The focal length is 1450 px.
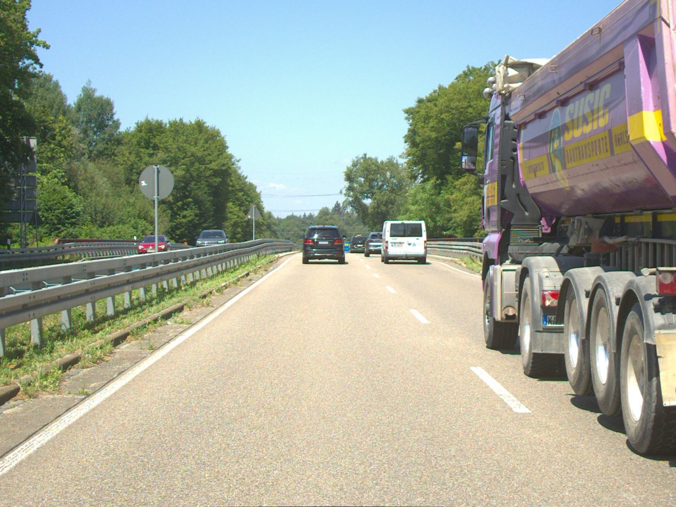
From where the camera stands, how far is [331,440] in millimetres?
10571

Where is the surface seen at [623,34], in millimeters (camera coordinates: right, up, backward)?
(2031, 1550, -10301)

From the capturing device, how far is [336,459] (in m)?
9.75

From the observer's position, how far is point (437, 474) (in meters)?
9.17

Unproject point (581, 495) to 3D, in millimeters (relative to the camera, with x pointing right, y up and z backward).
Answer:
(1411, -1396, -8408)

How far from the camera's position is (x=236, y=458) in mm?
9741

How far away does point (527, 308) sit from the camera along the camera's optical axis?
1658 centimetres

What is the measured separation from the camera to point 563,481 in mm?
9036

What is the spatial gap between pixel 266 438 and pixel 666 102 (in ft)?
12.2

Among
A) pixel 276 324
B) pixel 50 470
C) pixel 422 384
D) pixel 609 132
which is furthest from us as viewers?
pixel 276 324

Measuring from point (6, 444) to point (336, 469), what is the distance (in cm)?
248

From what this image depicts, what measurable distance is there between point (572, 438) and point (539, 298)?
5.88 metres

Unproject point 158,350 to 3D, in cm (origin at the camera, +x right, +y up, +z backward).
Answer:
(-223, -120, -1798)

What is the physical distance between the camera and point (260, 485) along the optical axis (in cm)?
863

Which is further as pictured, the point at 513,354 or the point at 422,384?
the point at 513,354

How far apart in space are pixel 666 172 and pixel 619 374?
1.87 m

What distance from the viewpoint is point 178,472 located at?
29.8 feet

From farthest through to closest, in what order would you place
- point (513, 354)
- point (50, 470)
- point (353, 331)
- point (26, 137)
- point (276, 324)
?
point (26, 137) → point (276, 324) → point (353, 331) → point (513, 354) → point (50, 470)

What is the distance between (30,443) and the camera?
404 inches

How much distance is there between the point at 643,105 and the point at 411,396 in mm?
4305

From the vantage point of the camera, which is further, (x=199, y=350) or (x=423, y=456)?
(x=199, y=350)

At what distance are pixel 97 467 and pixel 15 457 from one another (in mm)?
729

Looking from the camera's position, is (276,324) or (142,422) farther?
(276,324)
